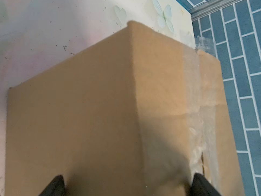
What lateral offset do the fingertips have to make up to be aligned with the express box @ (84, 124)?
0.8 in left.
Gripper-frame vertical error to the express box @ (84, 124)?
1.1 in up.
How far ahead of your fingertips is the express box @ (84, 124), counting only the way the gripper faces?
0.4 in.
